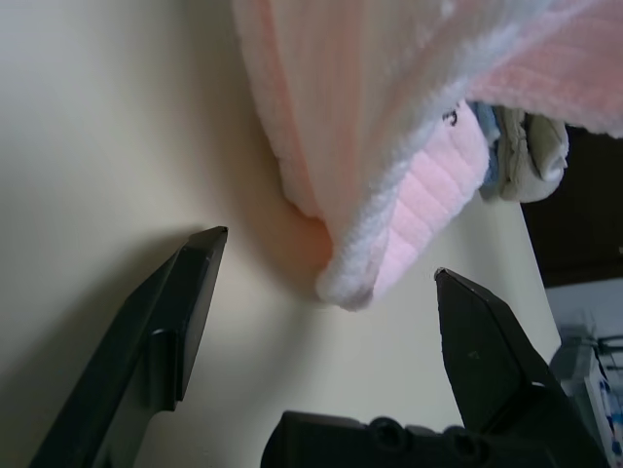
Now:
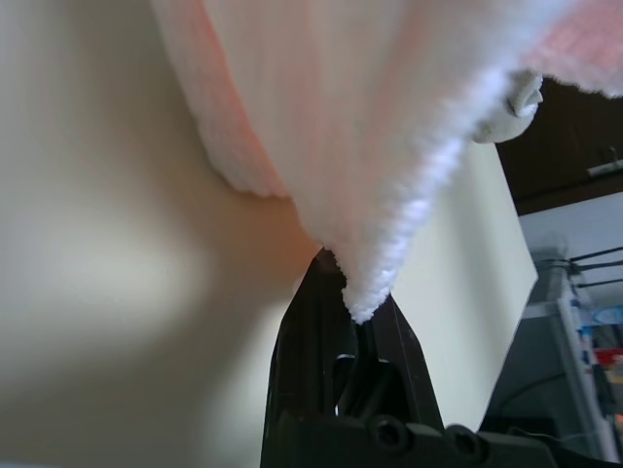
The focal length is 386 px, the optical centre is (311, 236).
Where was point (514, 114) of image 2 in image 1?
[539, 177]
